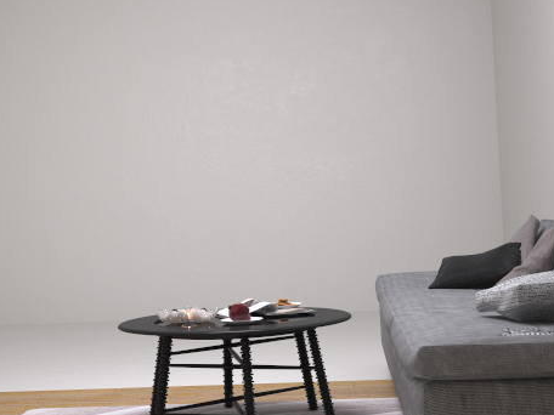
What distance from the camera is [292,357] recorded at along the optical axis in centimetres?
645

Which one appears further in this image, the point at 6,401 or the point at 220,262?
the point at 220,262

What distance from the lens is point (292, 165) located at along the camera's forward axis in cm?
913

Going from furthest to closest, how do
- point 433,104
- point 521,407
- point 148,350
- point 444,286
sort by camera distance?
1. point 433,104
2. point 148,350
3. point 444,286
4. point 521,407

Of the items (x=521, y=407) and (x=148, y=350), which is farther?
(x=148, y=350)

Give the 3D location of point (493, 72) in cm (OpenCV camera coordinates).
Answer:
(180, -113, 904)

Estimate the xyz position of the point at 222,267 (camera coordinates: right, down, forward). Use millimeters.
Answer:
(-463, 512, 9162)

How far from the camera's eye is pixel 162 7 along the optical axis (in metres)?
9.19

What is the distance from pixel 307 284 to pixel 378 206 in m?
0.88

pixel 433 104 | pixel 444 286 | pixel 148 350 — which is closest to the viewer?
pixel 444 286

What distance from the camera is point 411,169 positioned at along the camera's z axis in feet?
29.8

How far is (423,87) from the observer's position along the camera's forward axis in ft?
29.7

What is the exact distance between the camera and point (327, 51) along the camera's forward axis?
29.9 feet

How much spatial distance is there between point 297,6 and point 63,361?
3.90 m

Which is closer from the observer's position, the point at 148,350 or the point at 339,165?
the point at 148,350

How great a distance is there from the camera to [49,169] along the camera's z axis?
9.25 meters

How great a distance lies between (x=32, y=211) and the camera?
926cm

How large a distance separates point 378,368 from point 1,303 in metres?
4.50

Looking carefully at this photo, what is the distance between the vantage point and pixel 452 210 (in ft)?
29.7

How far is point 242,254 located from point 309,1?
222 cm

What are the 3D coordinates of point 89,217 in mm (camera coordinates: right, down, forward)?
(-1621, 89, 9225)

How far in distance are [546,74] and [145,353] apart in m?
3.11

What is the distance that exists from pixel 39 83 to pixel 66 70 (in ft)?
0.85
